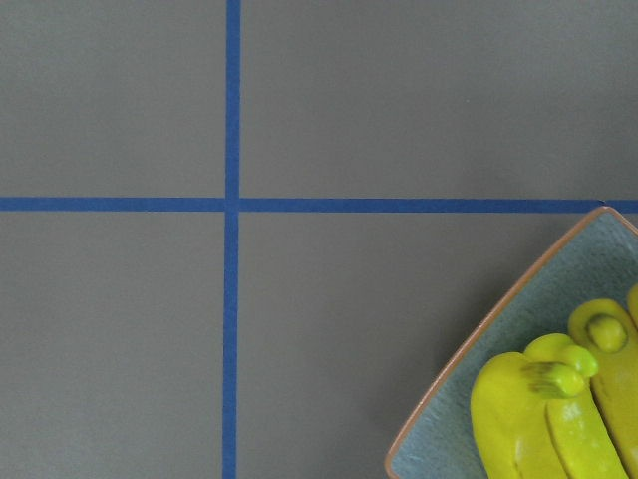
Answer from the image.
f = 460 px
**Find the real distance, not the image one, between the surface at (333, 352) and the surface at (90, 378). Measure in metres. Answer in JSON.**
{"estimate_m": 0.174}

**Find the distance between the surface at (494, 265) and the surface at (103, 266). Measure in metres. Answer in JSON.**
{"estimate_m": 0.280}

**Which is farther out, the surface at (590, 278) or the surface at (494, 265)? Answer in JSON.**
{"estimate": "surface at (494, 265)"}

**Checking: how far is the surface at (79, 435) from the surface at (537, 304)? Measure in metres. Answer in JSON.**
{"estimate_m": 0.326}

